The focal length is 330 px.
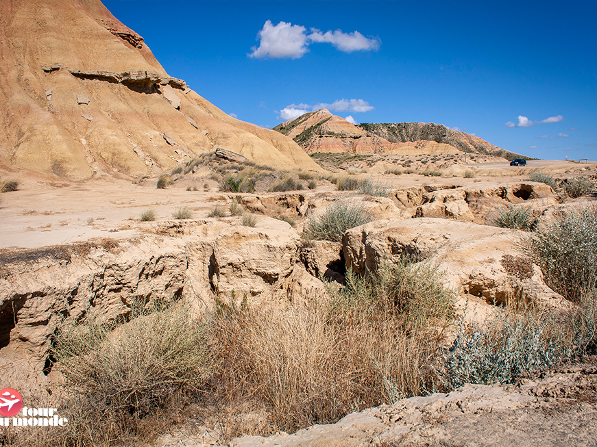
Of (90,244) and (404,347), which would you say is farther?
(90,244)

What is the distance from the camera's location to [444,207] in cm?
722

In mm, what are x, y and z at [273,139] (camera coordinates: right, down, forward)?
(-2638, -8918, 35163)

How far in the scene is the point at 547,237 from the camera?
11.2 feet

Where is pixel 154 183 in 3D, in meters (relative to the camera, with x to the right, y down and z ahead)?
(-7.32, -2.06, 16.73)

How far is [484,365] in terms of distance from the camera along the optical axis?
2.17 m

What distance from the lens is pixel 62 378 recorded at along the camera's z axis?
9.17 feet

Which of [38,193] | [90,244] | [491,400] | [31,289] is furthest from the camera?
[38,193]

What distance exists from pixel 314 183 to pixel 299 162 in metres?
20.2

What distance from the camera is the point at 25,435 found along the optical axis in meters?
2.06

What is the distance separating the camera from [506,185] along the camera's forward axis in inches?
339

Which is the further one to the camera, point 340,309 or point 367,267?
point 367,267

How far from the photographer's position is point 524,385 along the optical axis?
1.99 meters

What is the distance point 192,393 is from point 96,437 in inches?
26.4

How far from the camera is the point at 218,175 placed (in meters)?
16.2

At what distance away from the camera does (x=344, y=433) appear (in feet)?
6.06

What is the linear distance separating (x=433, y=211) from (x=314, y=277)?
12.5 feet

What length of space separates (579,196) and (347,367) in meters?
9.06

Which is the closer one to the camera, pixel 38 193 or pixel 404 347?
pixel 404 347

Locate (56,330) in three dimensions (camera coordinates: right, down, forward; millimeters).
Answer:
(-2152, 949, 2909)

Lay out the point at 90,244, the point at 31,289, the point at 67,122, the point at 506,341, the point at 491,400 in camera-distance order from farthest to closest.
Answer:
the point at 67,122 → the point at 90,244 → the point at 31,289 → the point at 506,341 → the point at 491,400

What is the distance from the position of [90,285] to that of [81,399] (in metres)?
1.26

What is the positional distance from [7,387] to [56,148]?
70.0 ft
